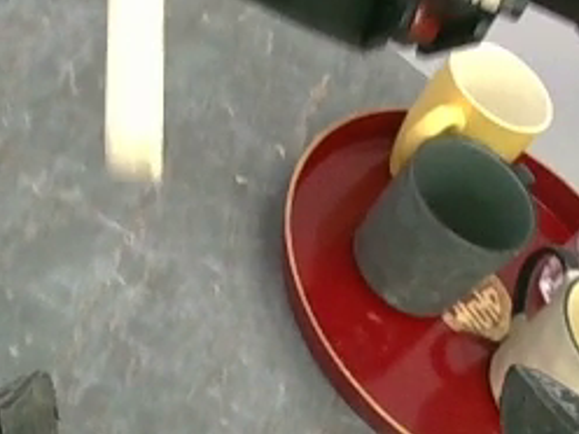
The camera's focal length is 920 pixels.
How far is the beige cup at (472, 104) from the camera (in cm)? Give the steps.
True size ~ 9.3 cm
Opposite edges: (409, 112), (546, 95)
Apparent size = sqrt((546 - 409)**2 + (112 - 95)**2) = 138 px
Distance from the camera = focal length * true size / apparent size = 920 * 9.3 / 138 = 62.0 cm
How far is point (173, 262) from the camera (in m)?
0.550
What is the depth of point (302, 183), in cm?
61.7
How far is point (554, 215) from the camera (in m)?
0.720
